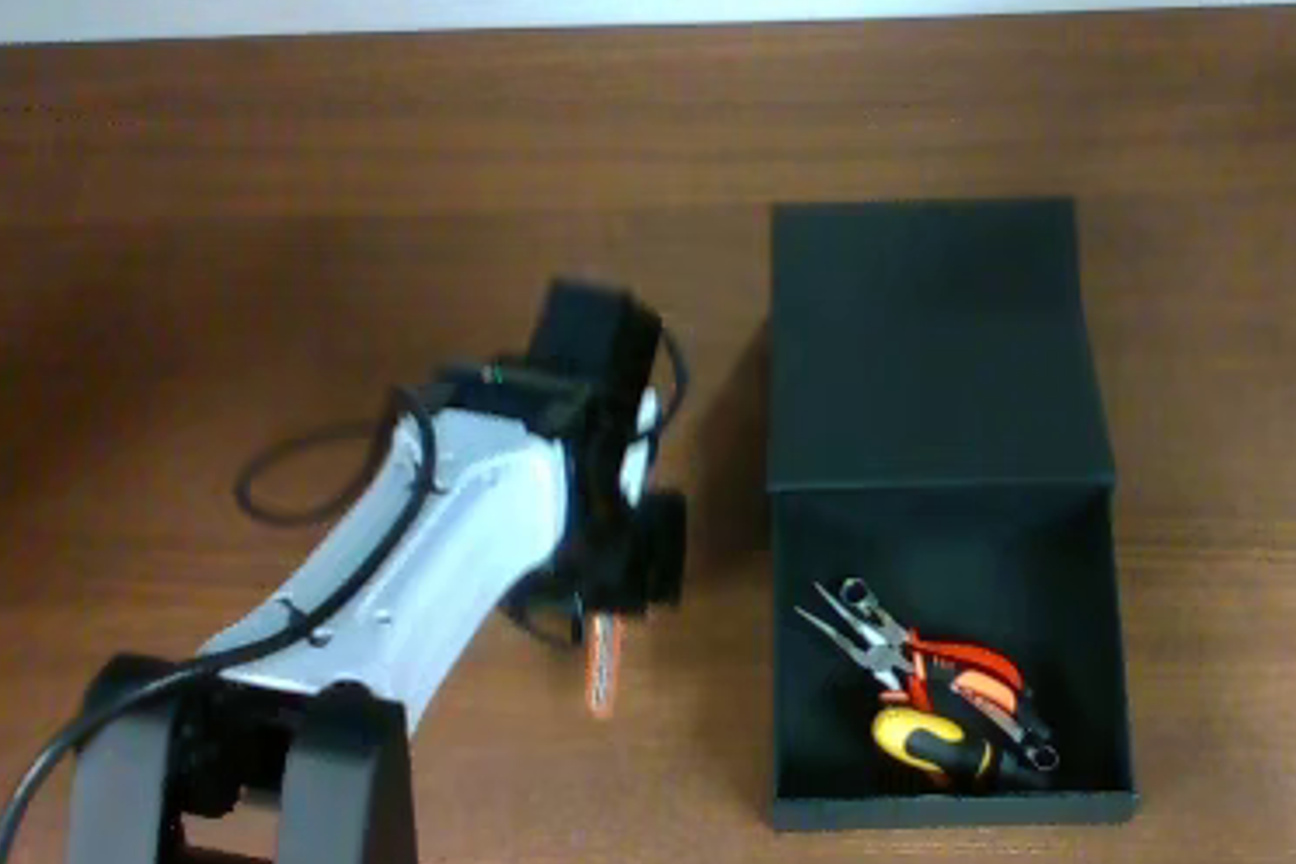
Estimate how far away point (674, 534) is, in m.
0.819
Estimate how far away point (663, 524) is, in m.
0.821
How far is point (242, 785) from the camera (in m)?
0.501
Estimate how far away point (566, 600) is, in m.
0.808
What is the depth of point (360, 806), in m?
0.455
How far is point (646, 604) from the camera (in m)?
0.808
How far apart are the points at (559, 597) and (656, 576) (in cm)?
5.0
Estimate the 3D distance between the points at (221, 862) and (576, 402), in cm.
22.7
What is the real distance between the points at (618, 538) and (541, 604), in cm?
7.1
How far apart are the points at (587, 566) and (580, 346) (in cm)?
11.0
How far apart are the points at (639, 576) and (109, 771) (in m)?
0.368
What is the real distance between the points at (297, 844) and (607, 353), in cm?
31.8
